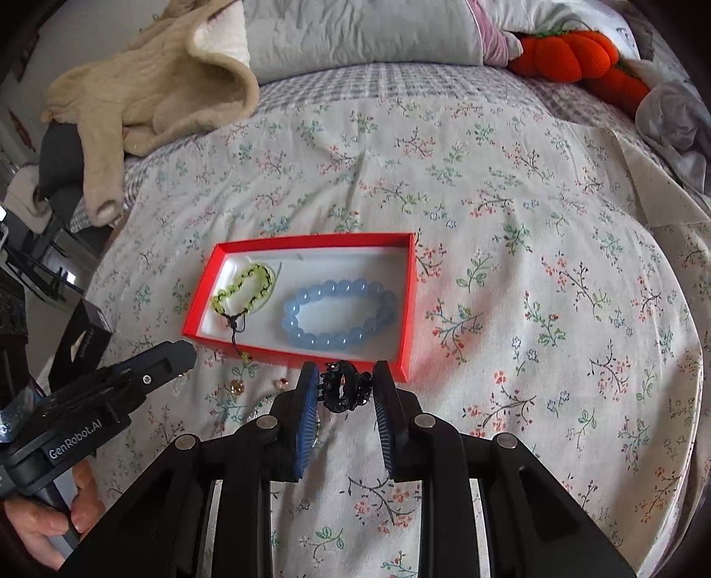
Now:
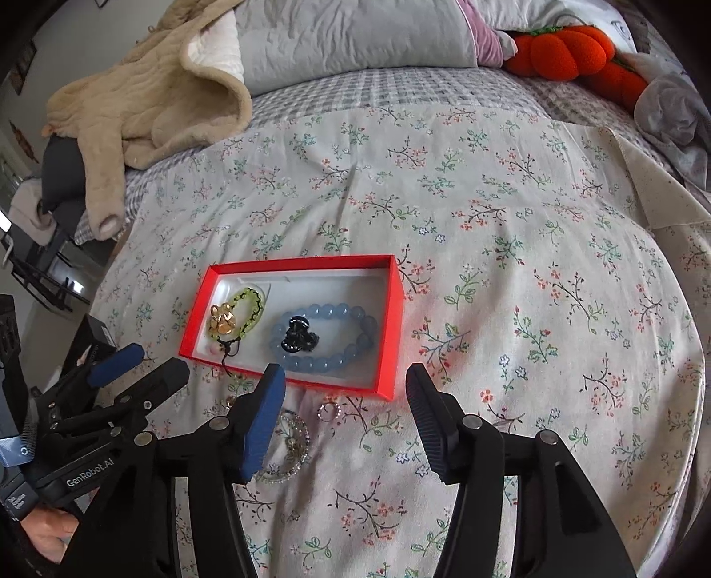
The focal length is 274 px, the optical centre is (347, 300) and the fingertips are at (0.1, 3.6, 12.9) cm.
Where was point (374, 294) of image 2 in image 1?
[394, 270]
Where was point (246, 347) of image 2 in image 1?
[256, 324]
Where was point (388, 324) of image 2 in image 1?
[409, 299]
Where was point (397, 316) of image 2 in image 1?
[414, 295]
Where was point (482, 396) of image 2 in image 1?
[496, 378]
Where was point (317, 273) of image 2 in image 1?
[333, 250]
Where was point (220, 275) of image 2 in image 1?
[227, 254]
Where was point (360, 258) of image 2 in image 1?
[379, 235]
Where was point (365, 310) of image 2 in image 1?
[384, 285]
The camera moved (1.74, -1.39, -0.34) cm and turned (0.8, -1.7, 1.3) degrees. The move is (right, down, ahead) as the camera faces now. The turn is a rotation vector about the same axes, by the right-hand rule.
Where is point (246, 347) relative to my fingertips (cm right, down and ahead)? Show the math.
In image 1: (256, 324)
Lens distortion: too large to triangulate
Depth ≈ 21.3 cm
Right of the camera ≈ -8.4 cm
Down from the camera ≈ 3.8 cm
Offset = (right, down, depth) - fingertips = (-8.4, 3.8, 21.3) - (0.1, 3.6, 12.9) = (-8.5, 0.2, 8.4) cm
Between the fingers? no
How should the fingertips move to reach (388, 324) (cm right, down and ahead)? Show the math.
In image 1: (409, 299)
Lens distortion: small
Without the rotation = (409, 299) rotated by (-0.8, 1.7, -1.3) degrees = (418, 301)
Shift in x = 418 - 388 = 30 px
Pixels from centre = 418 - 347 = 71 px
Depth = (focal length · move right - pixels from centre · move ahead) / shift = (274 · 1.74 - 71 · (-0.34)) / 30 = (476.76 - (-24.14)) / 30 = 500.9 / 30 = 16.7 cm
Right of the camera = (x - centre x) · depth / focal length = (388 - 347) · 16.7 / 274 = 2.5 cm
Down from the camera = (y - centre y) · depth / focal length = (324 - 300) · 16.7 / 274 = 1.5 cm
Offset = (right, down, depth) - fingertips = (2.5, 1.5, 16.7) - (0.1, 3.6, 12.9) = (2.4, -2.1, 3.8) cm
Between the fingers? no
